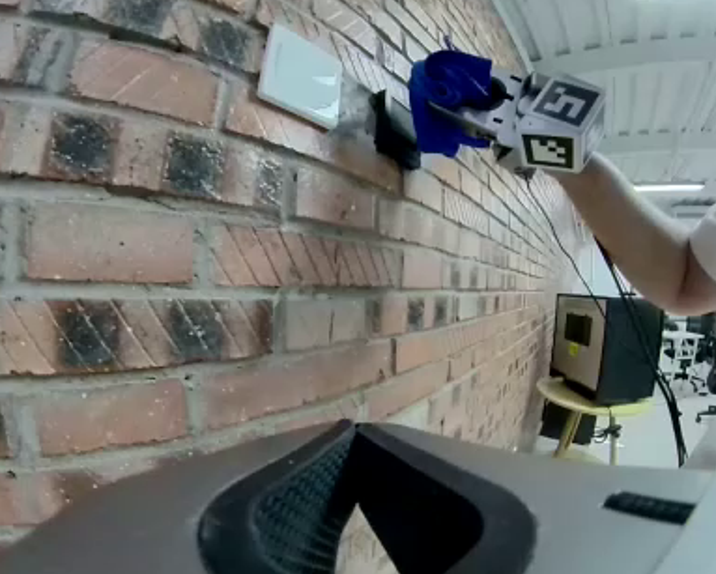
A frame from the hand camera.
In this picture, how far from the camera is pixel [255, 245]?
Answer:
around 22.5 centimeters
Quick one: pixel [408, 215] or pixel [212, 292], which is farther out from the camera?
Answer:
pixel [408, 215]
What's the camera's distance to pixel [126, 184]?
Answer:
around 15.0 centimeters
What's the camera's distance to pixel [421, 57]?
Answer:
around 40.8 centimeters
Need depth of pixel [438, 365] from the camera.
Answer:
around 48.0 centimeters
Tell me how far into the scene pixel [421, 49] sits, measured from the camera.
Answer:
around 40.9 centimeters
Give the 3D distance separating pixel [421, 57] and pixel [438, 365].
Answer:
around 54.7 centimeters
